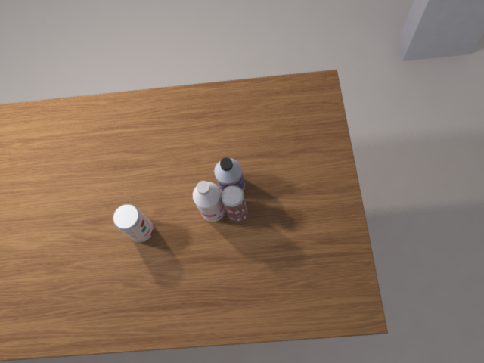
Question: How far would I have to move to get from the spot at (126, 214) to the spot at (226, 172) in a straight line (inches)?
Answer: 10.1

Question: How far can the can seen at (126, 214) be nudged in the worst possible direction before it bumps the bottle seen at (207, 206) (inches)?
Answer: 5.1

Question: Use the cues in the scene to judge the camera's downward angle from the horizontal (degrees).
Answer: 67

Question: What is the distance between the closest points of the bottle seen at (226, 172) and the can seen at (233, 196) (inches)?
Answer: 0.8

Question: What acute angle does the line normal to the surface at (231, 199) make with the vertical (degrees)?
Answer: 0

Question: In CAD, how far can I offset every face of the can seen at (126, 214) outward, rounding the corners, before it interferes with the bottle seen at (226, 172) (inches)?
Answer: 7.9

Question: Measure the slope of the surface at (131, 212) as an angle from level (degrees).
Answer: 1

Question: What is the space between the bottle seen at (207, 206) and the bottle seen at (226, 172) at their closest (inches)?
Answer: 0.6

